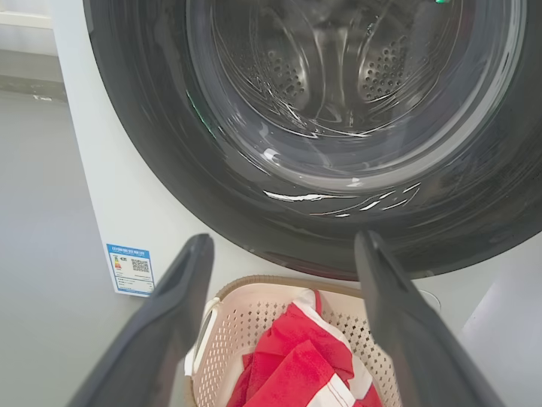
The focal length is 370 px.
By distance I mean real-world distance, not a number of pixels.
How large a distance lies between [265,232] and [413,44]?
27.9 centimetres

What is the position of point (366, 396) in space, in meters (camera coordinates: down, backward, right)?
(0.275, -0.506, 0.137)

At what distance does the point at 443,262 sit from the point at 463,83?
0.20 meters

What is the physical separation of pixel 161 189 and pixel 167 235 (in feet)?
0.27

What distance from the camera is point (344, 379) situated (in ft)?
1.56

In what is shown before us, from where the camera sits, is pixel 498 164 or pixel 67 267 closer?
pixel 498 164

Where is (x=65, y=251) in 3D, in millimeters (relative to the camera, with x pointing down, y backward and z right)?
(102, -773, -430)

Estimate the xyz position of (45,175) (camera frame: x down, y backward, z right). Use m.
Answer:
(-0.074, -0.986, -0.602)

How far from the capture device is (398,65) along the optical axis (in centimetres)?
40.9

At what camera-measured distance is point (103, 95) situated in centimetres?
44.1

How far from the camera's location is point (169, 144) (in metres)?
0.43

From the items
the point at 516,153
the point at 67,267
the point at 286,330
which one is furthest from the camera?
the point at 67,267

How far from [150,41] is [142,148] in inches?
4.80

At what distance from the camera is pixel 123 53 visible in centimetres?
37.8

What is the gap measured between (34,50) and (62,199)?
0.85m

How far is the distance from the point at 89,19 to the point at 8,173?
801mm

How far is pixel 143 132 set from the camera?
1.404 feet

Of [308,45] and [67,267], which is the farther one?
[67,267]

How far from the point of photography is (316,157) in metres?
0.48

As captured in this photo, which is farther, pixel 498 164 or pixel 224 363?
pixel 224 363

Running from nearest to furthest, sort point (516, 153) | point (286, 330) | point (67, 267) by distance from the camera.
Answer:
point (516, 153), point (286, 330), point (67, 267)

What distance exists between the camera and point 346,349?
0.50 m

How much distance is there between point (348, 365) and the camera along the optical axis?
49.5 centimetres
